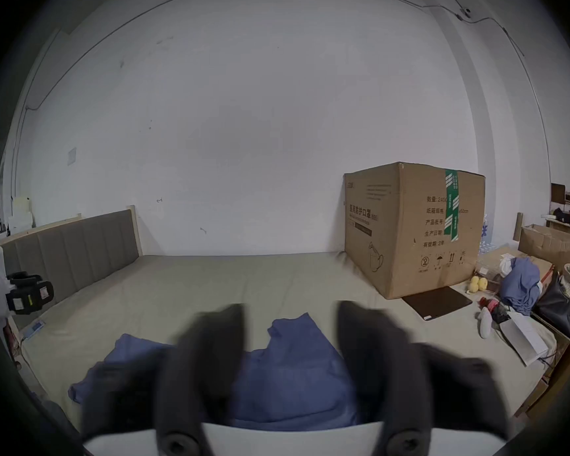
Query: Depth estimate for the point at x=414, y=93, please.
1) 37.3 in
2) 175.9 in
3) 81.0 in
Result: 1
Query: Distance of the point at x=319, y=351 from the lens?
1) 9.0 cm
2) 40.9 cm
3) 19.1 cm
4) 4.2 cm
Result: 2
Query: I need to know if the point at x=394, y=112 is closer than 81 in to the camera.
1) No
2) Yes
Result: 2
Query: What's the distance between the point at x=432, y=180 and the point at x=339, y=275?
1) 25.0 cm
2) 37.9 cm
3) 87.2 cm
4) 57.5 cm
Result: 4
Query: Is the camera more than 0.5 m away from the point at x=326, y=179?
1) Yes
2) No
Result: 1
